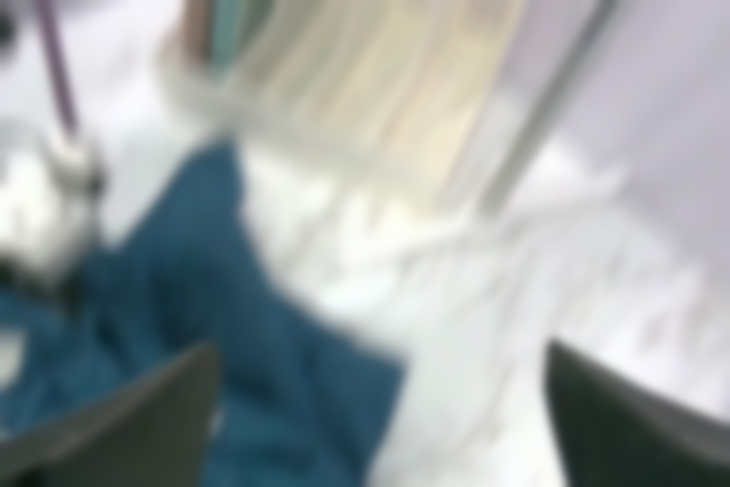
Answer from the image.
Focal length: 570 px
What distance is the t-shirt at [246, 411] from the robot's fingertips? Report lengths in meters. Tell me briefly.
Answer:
roughly 0.403 metres
